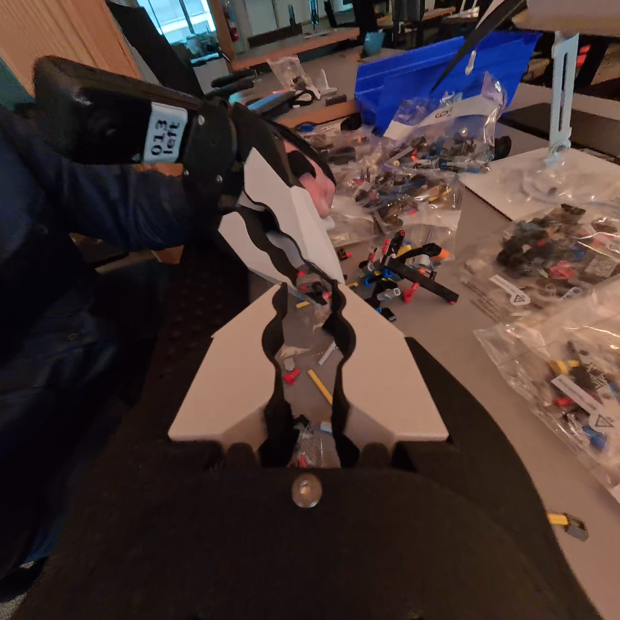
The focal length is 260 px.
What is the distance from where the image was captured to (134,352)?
0.41 m

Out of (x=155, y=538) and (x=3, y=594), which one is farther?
(x=3, y=594)

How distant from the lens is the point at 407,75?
0.48 meters

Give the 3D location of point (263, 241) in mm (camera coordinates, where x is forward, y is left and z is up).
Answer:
(186, 34, 49)

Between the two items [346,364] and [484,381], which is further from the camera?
[484,381]

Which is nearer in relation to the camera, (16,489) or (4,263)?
(4,263)

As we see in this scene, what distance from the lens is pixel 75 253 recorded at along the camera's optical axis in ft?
1.10

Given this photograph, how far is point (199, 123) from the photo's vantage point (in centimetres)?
18.4

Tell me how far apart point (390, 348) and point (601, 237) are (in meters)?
0.30

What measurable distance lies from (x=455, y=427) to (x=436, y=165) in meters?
0.46

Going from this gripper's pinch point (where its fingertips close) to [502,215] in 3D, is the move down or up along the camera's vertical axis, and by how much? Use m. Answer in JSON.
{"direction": "up", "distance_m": 0.101}

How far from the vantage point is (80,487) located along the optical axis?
311mm

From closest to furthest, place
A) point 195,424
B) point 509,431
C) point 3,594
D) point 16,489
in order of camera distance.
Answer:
point 195,424 → point 509,431 → point 16,489 → point 3,594

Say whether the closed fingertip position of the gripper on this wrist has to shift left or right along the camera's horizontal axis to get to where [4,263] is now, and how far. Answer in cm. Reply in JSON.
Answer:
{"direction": "left", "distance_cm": 29.2}

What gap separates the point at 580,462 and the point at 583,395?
0.04m

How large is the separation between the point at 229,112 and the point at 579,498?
0.31m

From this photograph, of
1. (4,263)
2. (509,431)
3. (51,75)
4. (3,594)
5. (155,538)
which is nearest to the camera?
(155,538)

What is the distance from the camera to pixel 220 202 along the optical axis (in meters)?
0.19

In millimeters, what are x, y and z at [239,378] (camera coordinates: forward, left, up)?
(77, 21, -20)

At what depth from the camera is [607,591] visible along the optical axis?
0.409ft

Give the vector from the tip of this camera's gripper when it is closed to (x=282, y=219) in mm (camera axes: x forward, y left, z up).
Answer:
(8, 18, 41)

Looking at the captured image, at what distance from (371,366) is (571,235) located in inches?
11.70

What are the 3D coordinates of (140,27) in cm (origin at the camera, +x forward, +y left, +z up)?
(108.0, 70.4, 117.1)

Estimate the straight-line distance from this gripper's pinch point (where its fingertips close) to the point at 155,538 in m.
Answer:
0.12

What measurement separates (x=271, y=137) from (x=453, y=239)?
0.784 feet

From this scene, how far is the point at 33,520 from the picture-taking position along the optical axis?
0.961ft

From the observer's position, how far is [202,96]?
4.713ft
